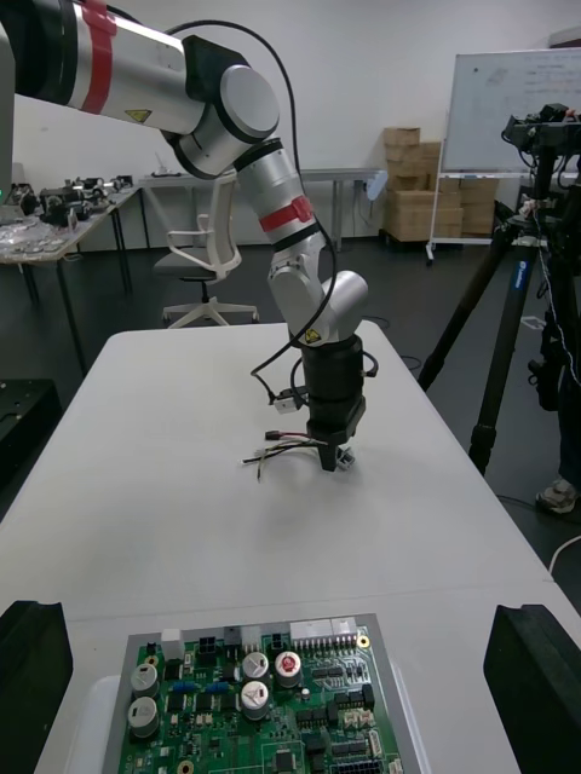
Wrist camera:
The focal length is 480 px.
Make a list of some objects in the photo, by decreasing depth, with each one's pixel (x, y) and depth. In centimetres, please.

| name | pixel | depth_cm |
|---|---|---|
| cardboard box | [395, 183] | 465.3 |
| cardboard box | [482, 234] | 460.6 |
| cardboard box | [396, 168] | 457.8 |
| cardboard box | [409, 224] | 455.8 |
| cardboard box | [393, 152] | 454.4 |
| cardboard box | [478, 219] | 453.6 |
| cardboard box | [431, 165] | 451.4 |
| cardboard box | [392, 136] | 446.5 |
| cardboard box | [430, 150] | 445.6 |
| cardboard box | [404, 198] | 445.3 |
| cardboard box | [478, 191] | 441.1 |
| cardboard box | [447, 185] | 438.3 |
| whiteboard | [488, 88] | 385.2 |
| white office chair | [211, 265] | 276.5 |
| black tripod | [541, 138] | 92.9 |
| green circuit board | [337, 721] | 30.3 |

